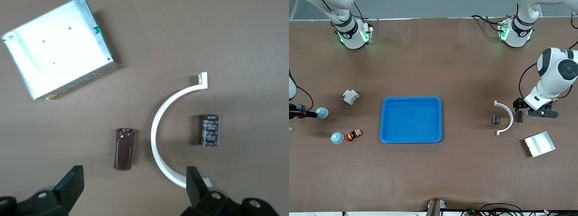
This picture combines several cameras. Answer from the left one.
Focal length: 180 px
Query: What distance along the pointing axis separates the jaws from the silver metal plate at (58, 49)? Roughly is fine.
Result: roughly 9 centimetres
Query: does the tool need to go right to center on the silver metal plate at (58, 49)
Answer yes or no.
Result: no
